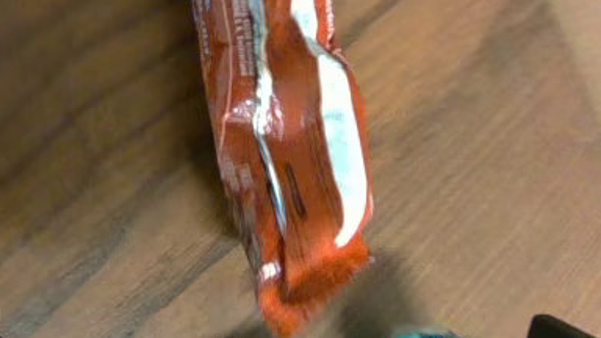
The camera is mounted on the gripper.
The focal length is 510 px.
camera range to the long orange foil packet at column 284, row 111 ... 12 centimetres.
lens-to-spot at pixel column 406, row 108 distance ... 18 centimetres.
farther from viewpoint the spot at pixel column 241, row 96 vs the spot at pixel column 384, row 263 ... The spot at pixel column 384, row 263.
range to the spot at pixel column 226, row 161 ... 12 centimetres.
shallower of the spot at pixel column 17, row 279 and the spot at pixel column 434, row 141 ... The spot at pixel column 17, row 279.
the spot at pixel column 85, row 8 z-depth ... 13 centimetres.
